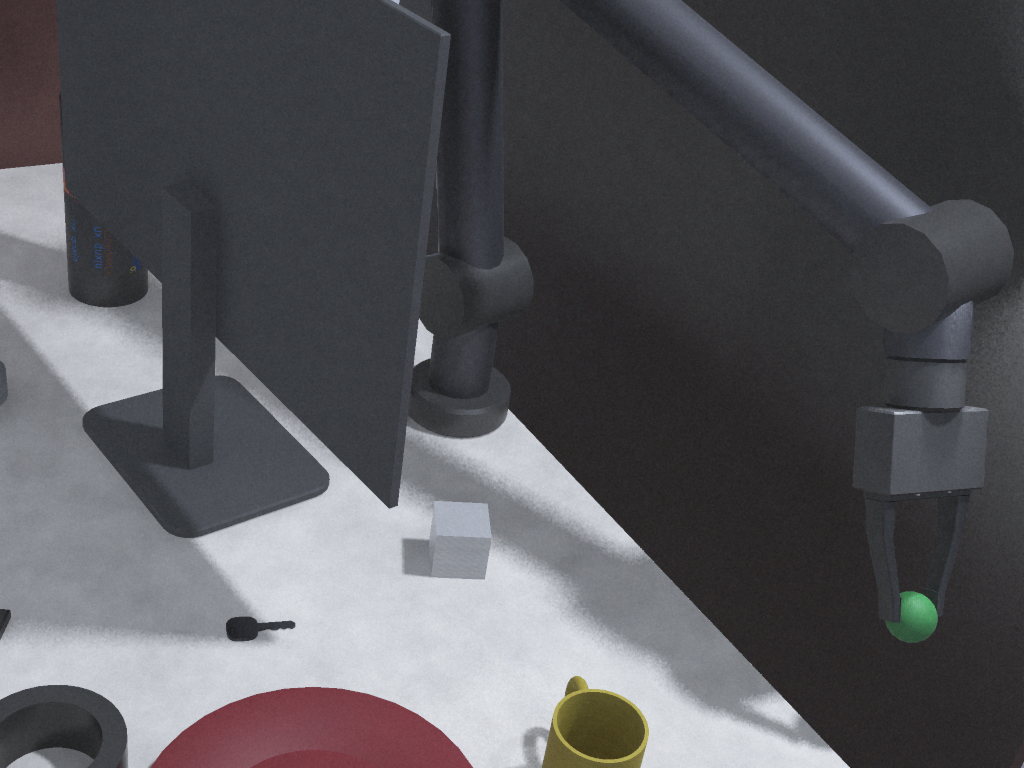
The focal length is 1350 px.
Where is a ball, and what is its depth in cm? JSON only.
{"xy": [914, 618], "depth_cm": 104.0}
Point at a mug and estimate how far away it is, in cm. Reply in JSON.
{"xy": [595, 730], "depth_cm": 103.0}
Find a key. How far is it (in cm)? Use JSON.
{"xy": [251, 628], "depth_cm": 112.2}
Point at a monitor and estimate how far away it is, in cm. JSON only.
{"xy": [259, 233], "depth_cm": 110.1}
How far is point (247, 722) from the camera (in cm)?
102.6
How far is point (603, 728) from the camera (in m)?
1.027
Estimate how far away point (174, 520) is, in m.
1.213
